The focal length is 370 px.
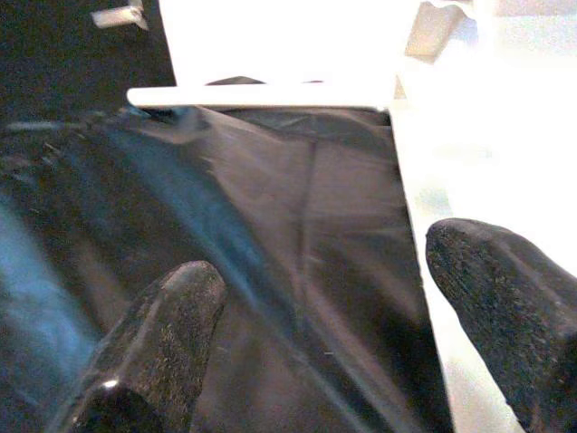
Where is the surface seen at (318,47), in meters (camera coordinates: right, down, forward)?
(0.049, -0.277, 0.595)

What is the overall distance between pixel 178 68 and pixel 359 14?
1.064ft

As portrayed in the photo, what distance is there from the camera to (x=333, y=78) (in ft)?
1.990

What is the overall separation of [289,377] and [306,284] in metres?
0.063

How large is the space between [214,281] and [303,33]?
0.587m

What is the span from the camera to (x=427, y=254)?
106 millimetres

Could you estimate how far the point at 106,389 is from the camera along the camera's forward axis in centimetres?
5.5

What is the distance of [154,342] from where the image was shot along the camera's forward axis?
64mm

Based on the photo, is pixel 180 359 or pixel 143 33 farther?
pixel 143 33

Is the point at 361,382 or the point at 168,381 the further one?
the point at 361,382

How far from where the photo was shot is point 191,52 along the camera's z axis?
63.6 centimetres

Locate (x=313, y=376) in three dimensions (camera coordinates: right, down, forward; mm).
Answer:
(12, 75, 172)

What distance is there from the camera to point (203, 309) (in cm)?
8.6

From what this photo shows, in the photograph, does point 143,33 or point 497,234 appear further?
point 143,33

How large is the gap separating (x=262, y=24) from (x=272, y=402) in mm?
589

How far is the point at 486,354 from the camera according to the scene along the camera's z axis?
0.252ft

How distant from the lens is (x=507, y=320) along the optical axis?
0.069 meters

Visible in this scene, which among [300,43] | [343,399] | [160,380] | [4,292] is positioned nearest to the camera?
[160,380]

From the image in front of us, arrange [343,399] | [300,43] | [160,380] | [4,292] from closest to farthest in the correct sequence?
[160,380], [343,399], [4,292], [300,43]

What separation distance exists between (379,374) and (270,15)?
0.580 metres

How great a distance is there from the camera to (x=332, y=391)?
0.541 feet

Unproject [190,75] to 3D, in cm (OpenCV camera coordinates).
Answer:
(-17.6, -25.4, 65.6)

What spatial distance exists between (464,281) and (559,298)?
2.4 cm
